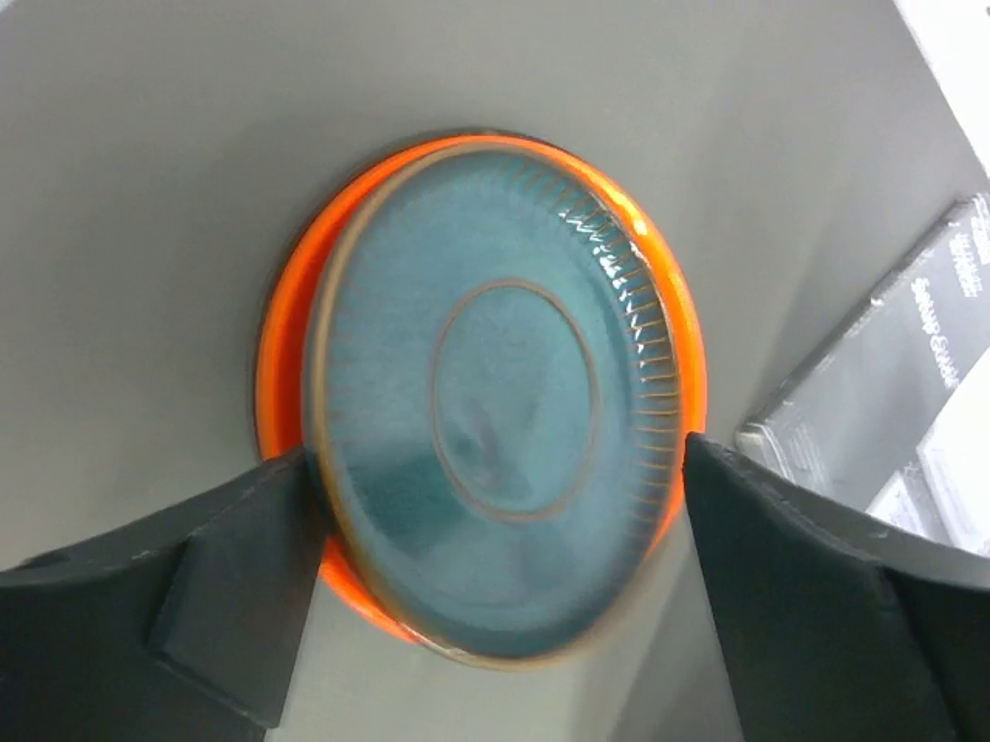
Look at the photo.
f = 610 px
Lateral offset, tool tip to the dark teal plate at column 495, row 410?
4 millimetres left to line up with the dark teal plate at column 495, row 410.
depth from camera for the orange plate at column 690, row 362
218 millimetres, roughly.
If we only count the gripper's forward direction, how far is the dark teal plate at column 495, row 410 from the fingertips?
That'd be 32 millimetres.
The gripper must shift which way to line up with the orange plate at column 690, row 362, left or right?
The answer is right.
